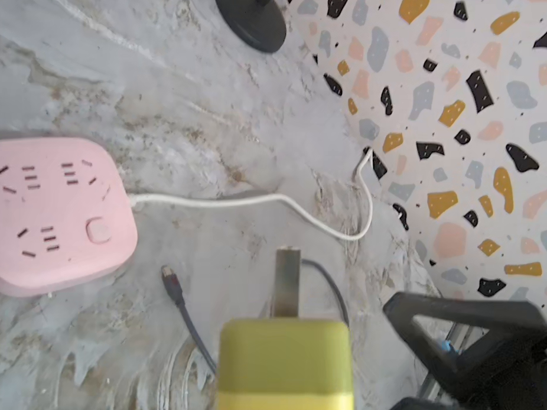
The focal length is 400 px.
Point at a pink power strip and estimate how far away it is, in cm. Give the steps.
Location: (47, 209)
Opposite edges: (29, 138), (67, 286)
Apparent size = √((67 - 29)² + (286 - 138)²) = 153 px
Real size ≈ 9.9 cm
Distance from the camera = focal length · real size / apparent size = 400 · 9.9 / 153 = 25.9 cm
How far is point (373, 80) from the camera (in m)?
0.643
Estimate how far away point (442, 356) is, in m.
0.214
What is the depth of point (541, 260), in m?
0.580
